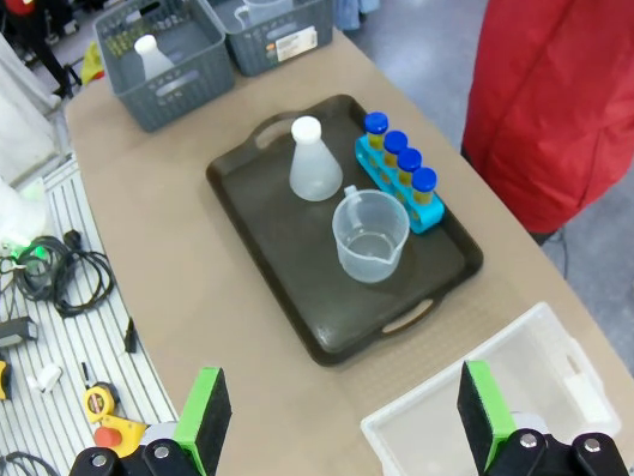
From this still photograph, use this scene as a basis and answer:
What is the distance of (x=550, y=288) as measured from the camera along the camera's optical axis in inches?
23.34

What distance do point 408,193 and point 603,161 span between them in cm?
33.6

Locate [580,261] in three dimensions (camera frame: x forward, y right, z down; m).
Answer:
(1.501, 1.036, 0.089)

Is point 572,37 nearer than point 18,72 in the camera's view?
Yes

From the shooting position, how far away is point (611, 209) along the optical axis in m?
1.571

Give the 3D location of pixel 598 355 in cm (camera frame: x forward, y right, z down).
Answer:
(54.2, 42.1, 17.5)

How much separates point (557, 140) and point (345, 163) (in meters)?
0.346

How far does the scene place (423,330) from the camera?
0.593 m

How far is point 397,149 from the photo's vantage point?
0.579 metres

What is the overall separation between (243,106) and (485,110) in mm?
446

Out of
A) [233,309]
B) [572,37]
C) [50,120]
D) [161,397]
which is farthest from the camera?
[50,120]

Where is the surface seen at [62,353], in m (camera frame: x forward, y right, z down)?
(0.773, -0.526, 0.232)

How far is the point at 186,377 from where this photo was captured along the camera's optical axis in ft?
1.969

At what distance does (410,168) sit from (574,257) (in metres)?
1.309

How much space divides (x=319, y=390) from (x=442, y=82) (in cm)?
174.9

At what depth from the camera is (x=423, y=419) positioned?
21.51 inches

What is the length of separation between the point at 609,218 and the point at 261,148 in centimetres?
156.1

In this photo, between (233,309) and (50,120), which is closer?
(233,309)

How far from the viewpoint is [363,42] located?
206.5cm

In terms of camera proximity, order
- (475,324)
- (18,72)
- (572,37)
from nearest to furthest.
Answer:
(572,37) → (475,324) → (18,72)

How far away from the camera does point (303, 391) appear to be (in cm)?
57.7

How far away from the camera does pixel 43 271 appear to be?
824 mm

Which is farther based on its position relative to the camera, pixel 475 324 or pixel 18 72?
pixel 18 72
